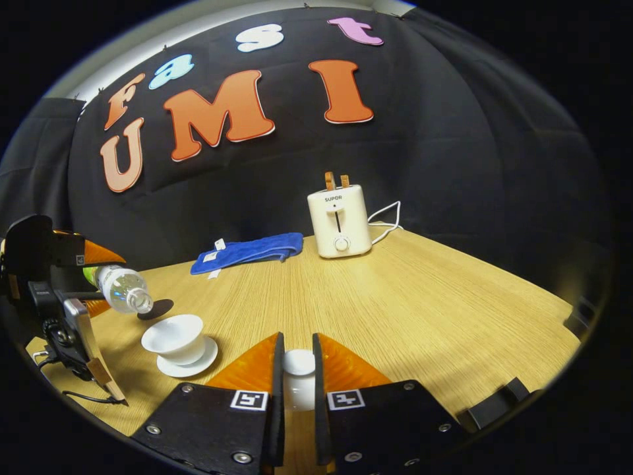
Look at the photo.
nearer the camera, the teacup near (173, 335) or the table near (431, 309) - the teacup
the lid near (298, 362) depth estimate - 0.104 metres
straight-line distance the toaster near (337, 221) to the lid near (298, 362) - 0.371 metres
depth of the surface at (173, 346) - 0.146 metres
